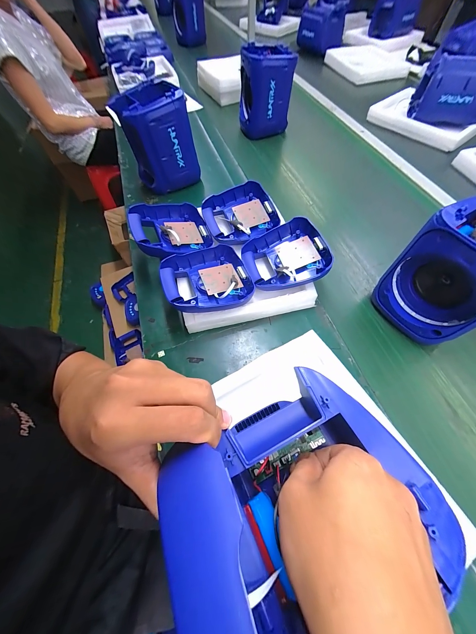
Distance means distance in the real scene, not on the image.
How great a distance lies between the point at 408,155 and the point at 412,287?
0.797 metres

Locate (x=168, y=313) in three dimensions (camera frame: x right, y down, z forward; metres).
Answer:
(-0.160, -0.007, 0.524)

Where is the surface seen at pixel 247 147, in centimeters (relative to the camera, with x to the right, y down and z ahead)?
(4.1, -72.9, 98.5)

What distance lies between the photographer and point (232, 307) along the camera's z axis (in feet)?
1.545

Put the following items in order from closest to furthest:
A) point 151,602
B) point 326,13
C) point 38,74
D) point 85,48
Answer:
point 151,602 → point 38,74 → point 326,13 → point 85,48

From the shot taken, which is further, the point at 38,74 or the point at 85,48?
the point at 85,48

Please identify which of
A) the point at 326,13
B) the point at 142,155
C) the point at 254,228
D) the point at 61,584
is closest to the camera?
the point at 61,584

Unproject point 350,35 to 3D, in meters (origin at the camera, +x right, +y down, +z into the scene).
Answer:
(0.766, -1.914, 1.555)

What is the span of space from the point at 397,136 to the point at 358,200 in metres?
0.313

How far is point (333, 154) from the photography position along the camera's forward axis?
34.52 inches

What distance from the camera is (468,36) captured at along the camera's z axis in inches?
39.12

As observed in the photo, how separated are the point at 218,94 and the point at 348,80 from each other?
2.357 feet

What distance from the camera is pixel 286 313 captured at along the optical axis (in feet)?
1.684

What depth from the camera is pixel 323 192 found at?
3.044 feet

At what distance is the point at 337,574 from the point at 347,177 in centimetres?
107.7

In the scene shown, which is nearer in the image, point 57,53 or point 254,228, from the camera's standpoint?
point 254,228

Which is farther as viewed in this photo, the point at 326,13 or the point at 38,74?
the point at 326,13

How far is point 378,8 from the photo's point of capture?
1.407 meters

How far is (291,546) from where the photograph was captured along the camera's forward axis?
12.7cm

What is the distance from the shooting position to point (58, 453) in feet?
0.860

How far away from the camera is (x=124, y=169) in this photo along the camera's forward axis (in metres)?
0.826

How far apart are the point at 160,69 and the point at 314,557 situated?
180.0cm

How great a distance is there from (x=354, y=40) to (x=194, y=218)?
81.33 inches
